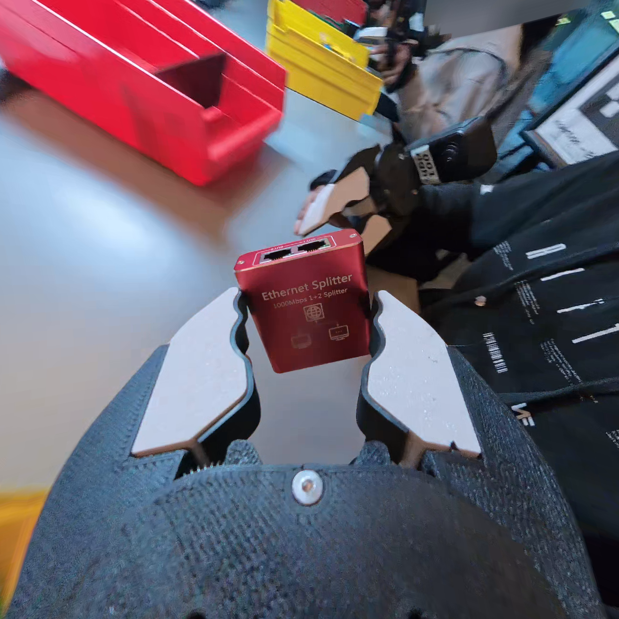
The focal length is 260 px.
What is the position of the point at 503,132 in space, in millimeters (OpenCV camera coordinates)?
(604, -551, 808)

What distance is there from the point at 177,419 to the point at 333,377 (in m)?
0.231

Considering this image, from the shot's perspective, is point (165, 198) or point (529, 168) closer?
point (165, 198)

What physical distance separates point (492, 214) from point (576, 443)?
0.311 metres

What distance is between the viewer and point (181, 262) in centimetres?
28.0

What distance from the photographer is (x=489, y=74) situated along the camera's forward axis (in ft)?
2.420

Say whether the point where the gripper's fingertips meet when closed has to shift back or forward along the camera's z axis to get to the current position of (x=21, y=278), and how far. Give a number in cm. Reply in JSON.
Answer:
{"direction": "forward", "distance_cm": 7.1}

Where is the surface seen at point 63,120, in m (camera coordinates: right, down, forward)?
(-0.292, -0.224, 0.308)

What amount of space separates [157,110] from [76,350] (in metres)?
0.251

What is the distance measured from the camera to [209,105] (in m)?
0.415

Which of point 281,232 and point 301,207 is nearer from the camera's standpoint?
point 281,232

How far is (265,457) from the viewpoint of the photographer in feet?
0.725

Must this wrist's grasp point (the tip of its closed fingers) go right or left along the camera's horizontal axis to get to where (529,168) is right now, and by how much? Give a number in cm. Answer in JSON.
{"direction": "right", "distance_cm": 53.6}

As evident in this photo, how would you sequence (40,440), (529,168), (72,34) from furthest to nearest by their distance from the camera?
(529,168) → (72,34) → (40,440)

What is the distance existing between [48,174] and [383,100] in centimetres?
89.9

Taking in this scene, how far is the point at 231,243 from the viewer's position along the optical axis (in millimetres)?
318

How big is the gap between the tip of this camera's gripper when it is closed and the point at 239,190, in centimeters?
29.4

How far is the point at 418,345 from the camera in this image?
9.0 centimetres

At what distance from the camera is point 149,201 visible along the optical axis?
0.301m

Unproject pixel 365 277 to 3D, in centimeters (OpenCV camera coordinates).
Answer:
(2.6, -1.5, 12.1)

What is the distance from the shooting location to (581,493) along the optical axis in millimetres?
208

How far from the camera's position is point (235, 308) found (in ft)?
0.357

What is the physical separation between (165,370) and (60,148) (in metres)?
0.370

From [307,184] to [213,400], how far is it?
0.440 meters

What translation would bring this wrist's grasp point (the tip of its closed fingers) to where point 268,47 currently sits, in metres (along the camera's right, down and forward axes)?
(-0.089, -0.565, 0.425)

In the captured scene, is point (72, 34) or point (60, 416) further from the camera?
point (72, 34)

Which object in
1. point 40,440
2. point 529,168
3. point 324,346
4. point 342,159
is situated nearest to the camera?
point 324,346
